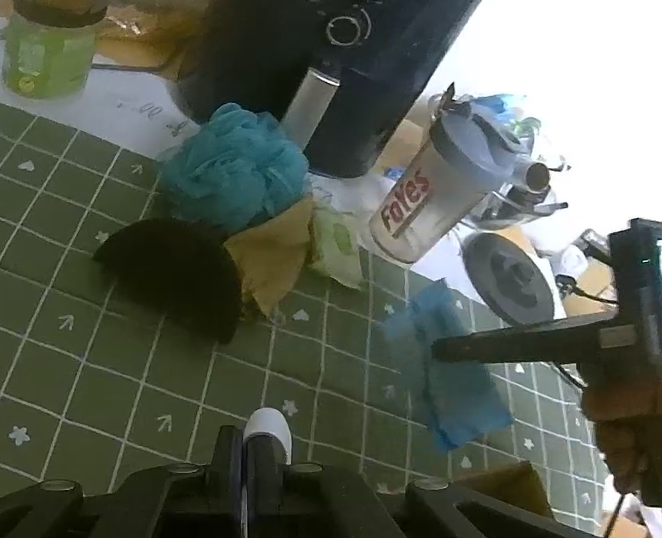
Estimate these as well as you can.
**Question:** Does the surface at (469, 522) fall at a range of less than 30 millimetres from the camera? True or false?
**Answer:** False

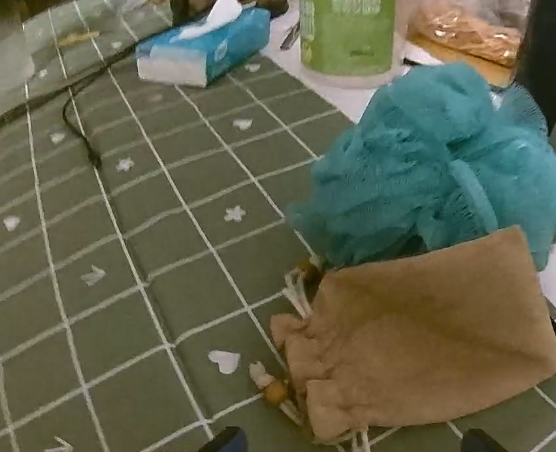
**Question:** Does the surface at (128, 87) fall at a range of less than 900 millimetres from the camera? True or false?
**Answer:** True

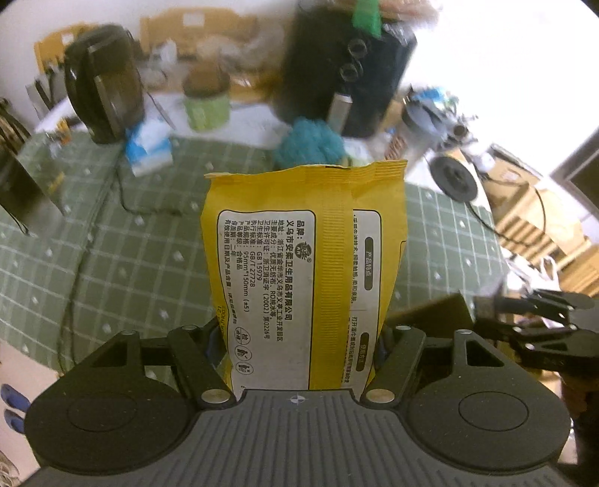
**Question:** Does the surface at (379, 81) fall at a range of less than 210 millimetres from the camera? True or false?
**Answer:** False

